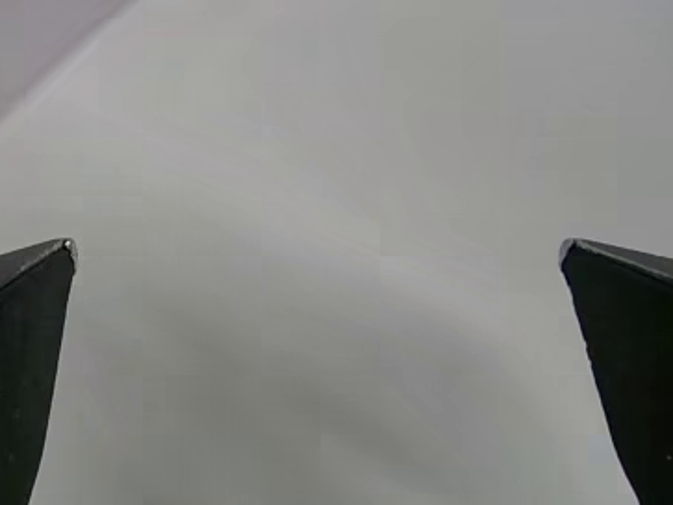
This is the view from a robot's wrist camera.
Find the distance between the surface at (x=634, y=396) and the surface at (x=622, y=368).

0.004 meters

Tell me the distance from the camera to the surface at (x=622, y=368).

0.093 meters

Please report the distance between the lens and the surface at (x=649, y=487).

0.087 meters

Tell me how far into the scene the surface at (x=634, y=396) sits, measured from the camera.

0.090 meters

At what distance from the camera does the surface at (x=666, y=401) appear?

0.083 meters

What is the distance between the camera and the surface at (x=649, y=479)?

0.087 meters

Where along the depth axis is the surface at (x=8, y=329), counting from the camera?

0.074 meters

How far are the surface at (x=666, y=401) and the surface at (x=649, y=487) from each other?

0.011 meters

